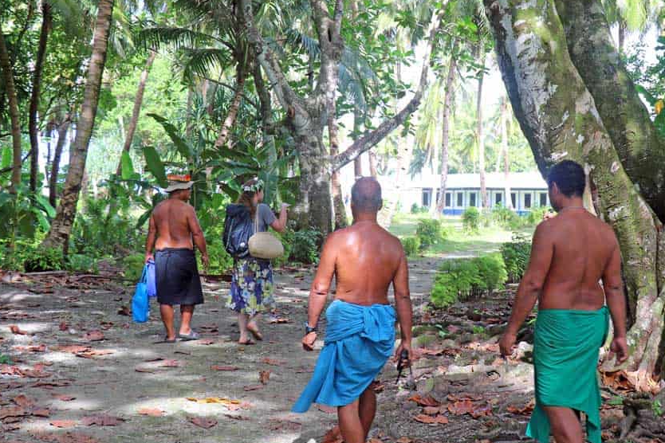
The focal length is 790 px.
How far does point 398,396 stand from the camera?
20.7ft

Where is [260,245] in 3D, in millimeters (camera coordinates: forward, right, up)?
(7915, -718, -237)

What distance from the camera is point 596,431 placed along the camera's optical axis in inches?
163

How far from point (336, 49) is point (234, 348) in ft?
31.1

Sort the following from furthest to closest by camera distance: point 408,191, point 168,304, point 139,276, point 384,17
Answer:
point 408,191
point 384,17
point 139,276
point 168,304

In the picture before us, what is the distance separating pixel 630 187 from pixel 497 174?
51460mm

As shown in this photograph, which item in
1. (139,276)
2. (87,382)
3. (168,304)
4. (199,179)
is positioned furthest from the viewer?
(199,179)

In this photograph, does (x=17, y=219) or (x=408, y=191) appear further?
(x=408, y=191)

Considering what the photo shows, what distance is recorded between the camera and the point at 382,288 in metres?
4.37

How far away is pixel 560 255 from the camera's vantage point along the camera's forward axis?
13.0 ft

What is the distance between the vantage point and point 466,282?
37.2 feet

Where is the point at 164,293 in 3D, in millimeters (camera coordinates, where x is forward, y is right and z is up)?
(8110, -1707, -738)

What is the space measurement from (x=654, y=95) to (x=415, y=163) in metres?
59.5

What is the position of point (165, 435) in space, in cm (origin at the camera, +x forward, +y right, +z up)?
(514, -108, -139)

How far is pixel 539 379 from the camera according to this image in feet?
13.1

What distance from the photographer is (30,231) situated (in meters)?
14.0

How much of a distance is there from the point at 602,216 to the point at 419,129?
141 ft

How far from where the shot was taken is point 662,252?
6.17 meters

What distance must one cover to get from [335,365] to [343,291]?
0.41 metres

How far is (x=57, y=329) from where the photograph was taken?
8.85 metres

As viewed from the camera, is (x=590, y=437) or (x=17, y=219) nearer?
(x=590, y=437)

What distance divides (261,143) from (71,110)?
15.9 feet
